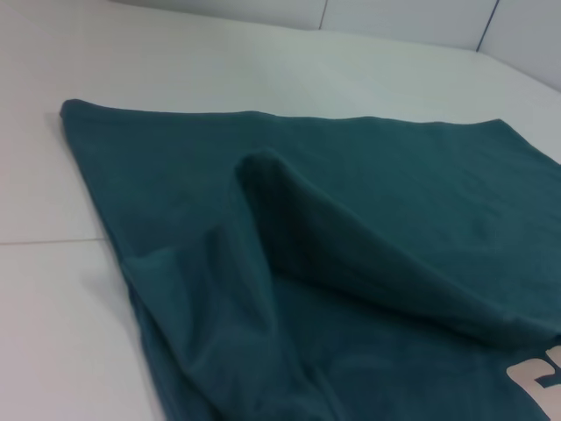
- The shirt near x=394, y=194 and pixel x=305, y=121: which one is nearer to the camera?
- the shirt near x=394, y=194
- is pixel x=352, y=178 closer than 290 mm to the camera
Return a boolean.
- false
- Quick one: depth of pixel x=415, y=141 (mm)?
- 572 mm
